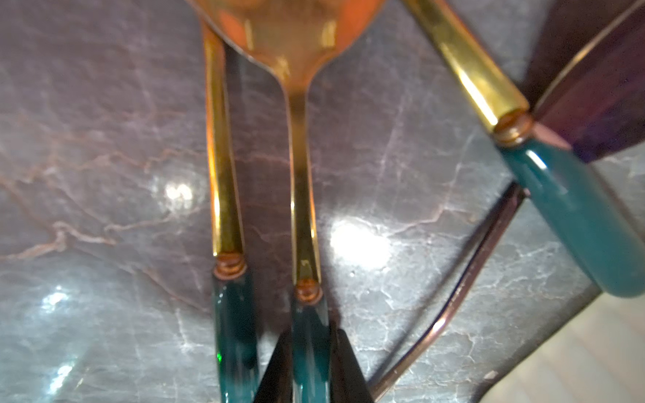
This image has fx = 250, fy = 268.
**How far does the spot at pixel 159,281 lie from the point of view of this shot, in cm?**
7.4 centimetres

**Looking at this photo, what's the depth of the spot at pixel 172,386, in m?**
0.099 metres

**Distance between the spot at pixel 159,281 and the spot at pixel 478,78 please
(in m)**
0.099 metres

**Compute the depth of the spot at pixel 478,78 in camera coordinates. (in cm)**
5.5 centimetres

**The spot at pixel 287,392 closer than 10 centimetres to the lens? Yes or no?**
Yes

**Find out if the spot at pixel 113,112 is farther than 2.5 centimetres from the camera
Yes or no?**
Yes

